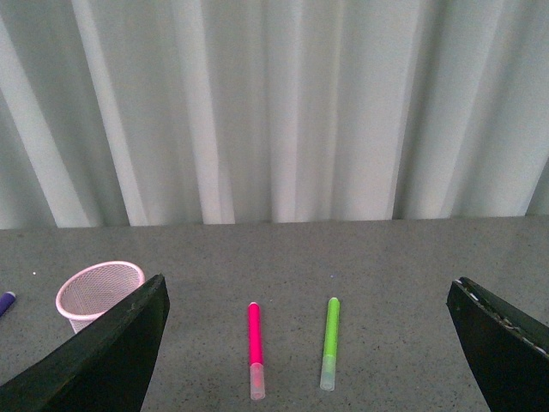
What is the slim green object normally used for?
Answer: Writing or drawing
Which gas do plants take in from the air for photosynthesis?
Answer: Carbon dioxide
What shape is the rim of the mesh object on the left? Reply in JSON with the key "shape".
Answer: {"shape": "round"}
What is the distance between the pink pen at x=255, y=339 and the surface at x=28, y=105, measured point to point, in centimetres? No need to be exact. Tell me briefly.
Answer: roughly 51 cm
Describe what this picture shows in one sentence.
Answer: A pink pen and a green pen lie on a dark grey surface near a pink mesh cup, with pale curtains behind and two black gripper fingers at the edges.
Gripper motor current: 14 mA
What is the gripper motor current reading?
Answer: 14 mA
